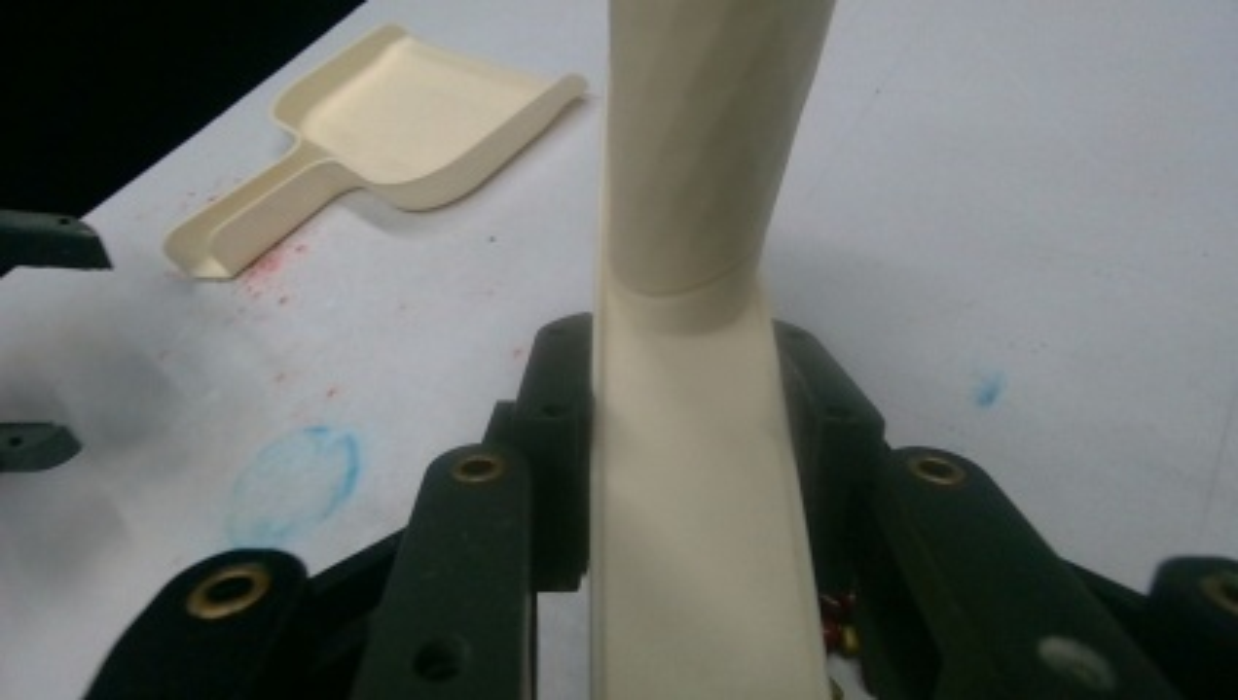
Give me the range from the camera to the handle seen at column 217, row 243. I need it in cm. 27.9 centimetres
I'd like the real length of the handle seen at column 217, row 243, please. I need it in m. 0.085 metres
